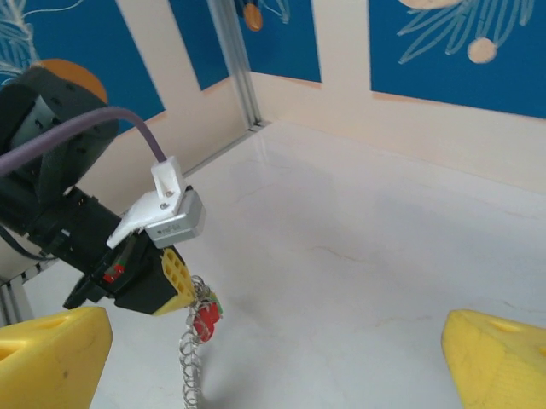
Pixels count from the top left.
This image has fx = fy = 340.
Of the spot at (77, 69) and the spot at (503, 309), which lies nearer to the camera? The spot at (503, 309).
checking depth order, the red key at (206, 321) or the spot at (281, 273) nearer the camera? The red key at (206, 321).
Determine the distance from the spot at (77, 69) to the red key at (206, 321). Roughly 59.2 cm.
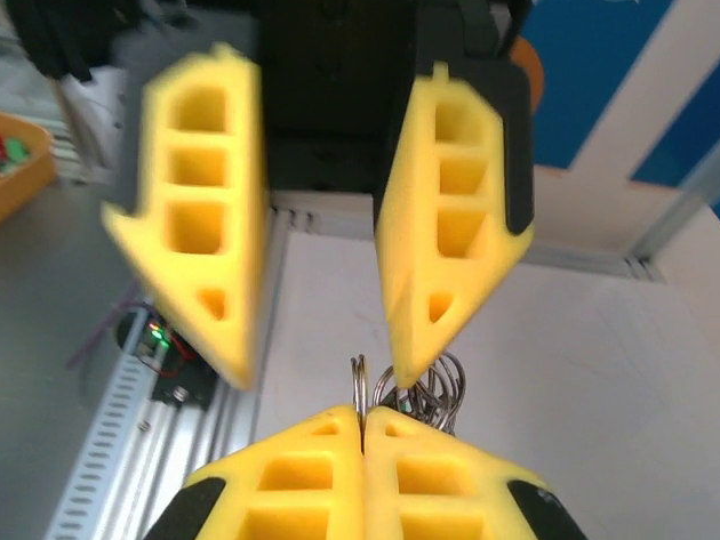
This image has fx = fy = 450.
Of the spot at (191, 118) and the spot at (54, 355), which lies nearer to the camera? The spot at (191, 118).
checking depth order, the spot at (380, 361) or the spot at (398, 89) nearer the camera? The spot at (398, 89).
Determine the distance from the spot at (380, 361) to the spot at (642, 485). Roughly 35.8 cm.
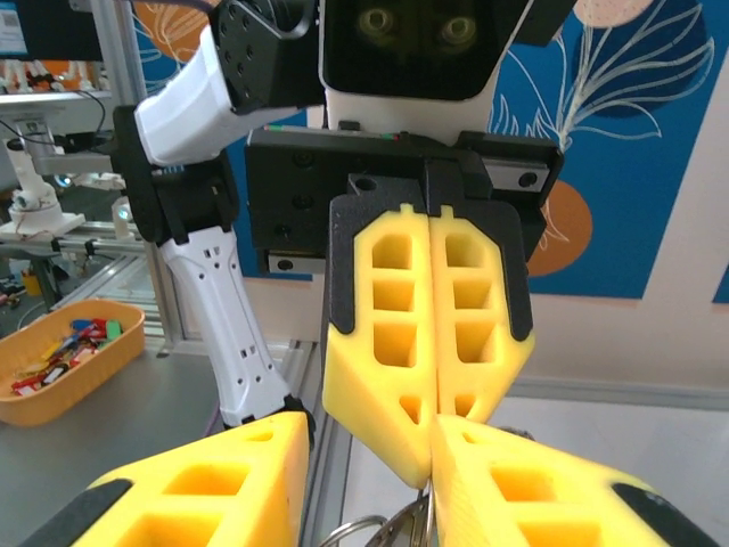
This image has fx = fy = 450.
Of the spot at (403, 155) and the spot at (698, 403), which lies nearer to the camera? The spot at (403, 155).
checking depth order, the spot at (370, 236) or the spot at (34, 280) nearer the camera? The spot at (370, 236).
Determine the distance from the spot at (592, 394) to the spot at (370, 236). Roughly 77.7 cm.
